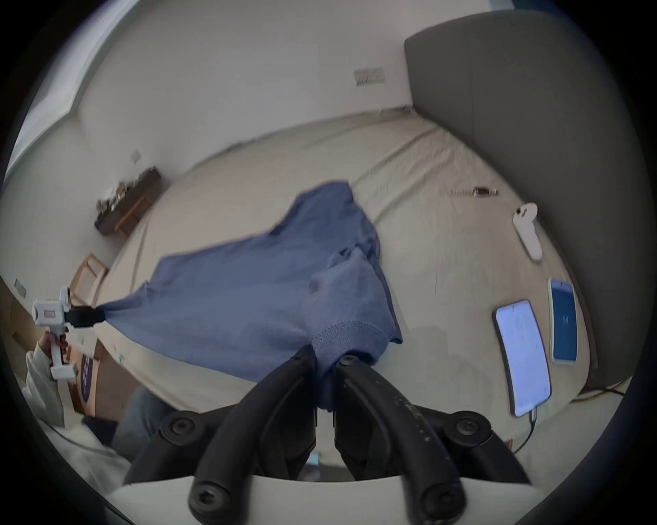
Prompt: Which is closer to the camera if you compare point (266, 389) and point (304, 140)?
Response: Point (266, 389)

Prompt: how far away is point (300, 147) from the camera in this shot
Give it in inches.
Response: About 29.9 inches

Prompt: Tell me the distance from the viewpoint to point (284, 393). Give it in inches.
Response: About 2.4 inches

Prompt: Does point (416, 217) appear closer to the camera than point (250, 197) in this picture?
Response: Yep

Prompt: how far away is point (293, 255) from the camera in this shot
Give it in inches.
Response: About 13.5 inches

